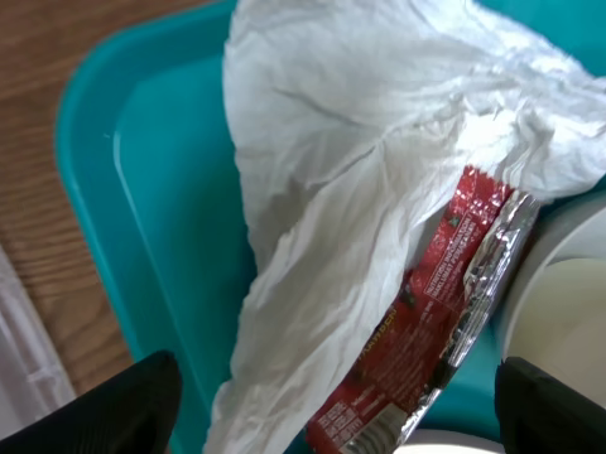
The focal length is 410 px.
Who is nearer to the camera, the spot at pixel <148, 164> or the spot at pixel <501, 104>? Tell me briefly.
The spot at pixel <501, 104>, by the look of it.
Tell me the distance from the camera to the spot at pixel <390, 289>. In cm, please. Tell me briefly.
Roughly 13.6 cm from the viewpoint.
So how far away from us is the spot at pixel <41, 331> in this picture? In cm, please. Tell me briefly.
Estimated at 20.5 cm.
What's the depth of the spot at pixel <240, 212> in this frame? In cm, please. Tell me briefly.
It's roughly 17.9 cm from the lens.
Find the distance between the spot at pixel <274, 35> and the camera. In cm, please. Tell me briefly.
It's 15.4 cm away.
